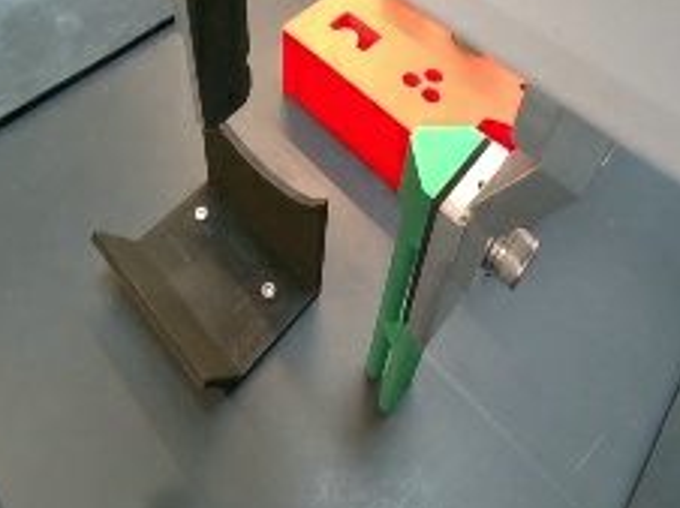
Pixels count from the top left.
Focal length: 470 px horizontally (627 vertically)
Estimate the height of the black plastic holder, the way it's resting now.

As it sits, the black plastic holder is 0.061 m tall.

